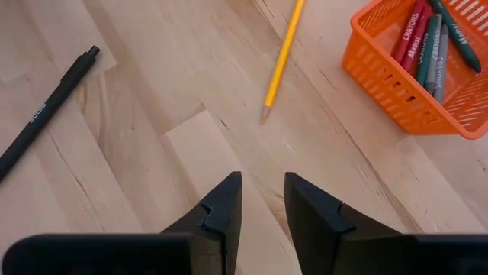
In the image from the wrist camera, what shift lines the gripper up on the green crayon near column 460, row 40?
Right 7.4 in, then up 2.4 in
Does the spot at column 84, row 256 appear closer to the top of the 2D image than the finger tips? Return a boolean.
False
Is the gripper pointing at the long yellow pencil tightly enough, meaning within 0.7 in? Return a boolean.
False
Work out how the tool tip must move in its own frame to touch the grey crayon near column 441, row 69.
Right 6.5 in, then up 1.5 in, then forward 5.1 in
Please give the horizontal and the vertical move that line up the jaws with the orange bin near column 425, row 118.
Right 4.8 in, then up 0.3 in
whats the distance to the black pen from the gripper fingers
7.8 in
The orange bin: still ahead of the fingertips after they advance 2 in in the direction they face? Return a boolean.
True
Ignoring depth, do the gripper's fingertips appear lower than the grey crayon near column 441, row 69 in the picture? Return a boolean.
True
